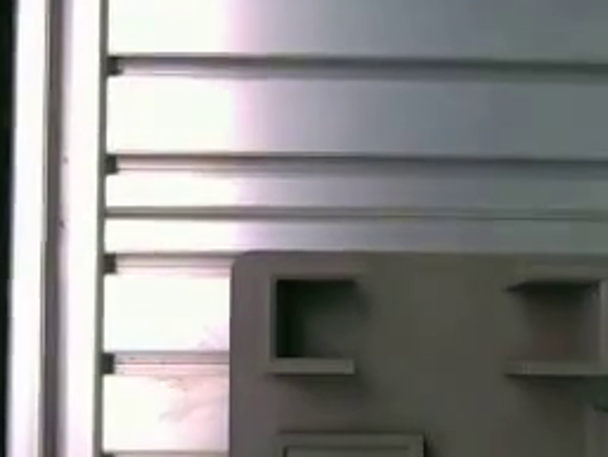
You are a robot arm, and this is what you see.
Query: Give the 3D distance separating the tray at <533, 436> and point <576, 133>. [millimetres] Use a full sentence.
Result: Point <576, 133> lies at a distance from the tray at <533, 436> of about 124 millimetres.
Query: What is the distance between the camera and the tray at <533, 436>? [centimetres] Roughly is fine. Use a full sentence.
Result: The distance from the camera to the tray at <533, 436> is 36 centimetres.
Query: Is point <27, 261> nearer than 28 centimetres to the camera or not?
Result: No
